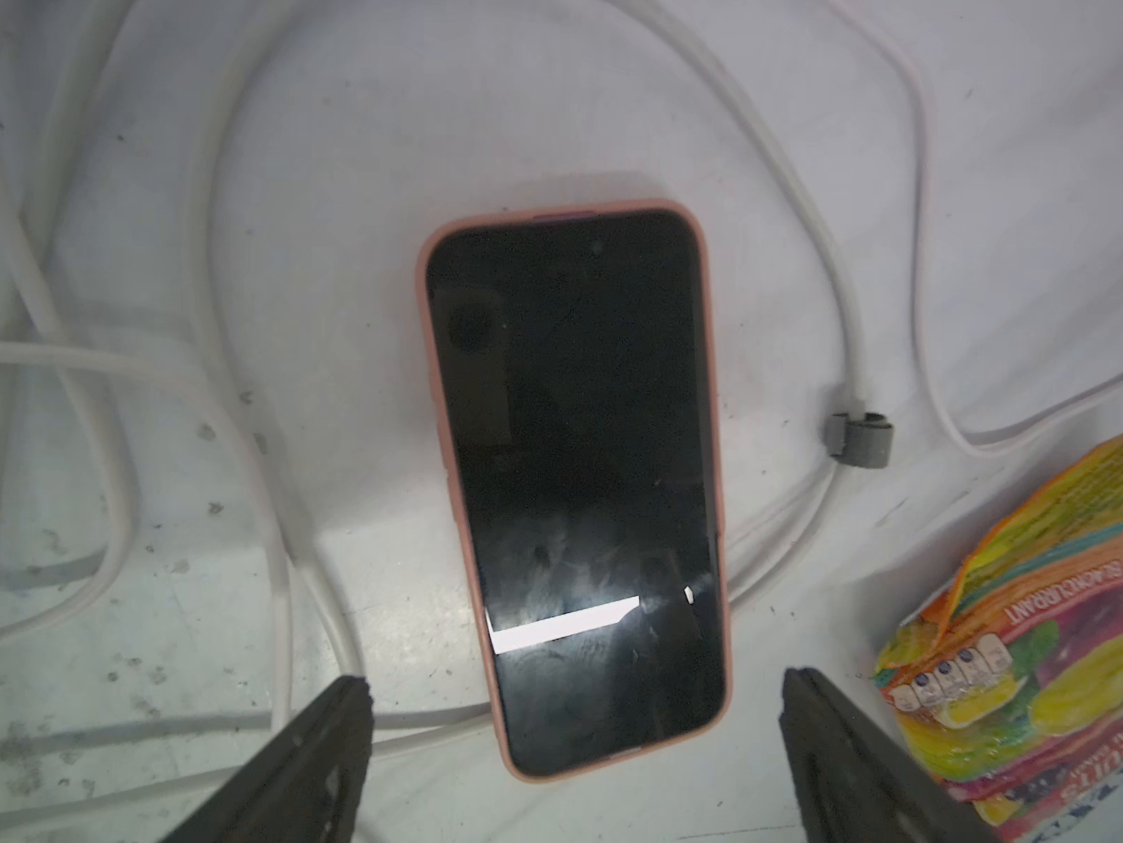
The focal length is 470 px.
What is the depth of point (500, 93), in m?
0.112
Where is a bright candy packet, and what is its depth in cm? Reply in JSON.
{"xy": [1034, 677], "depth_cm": 16.2}
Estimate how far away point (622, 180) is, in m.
0.123
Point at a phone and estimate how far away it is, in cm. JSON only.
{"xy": [561, 296], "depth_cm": 11.7}
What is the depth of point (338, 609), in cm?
12.9
